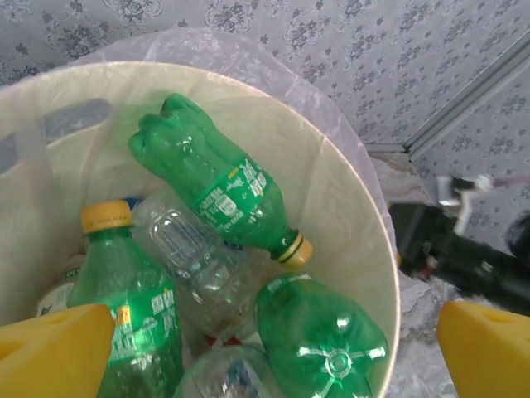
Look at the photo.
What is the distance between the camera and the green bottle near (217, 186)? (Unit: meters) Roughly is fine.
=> Approximately 0.23 meters
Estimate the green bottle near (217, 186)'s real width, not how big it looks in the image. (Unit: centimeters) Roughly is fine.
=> Approximately 6 centimeters
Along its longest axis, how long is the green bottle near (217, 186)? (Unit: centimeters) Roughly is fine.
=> Approximately 14 centimeters
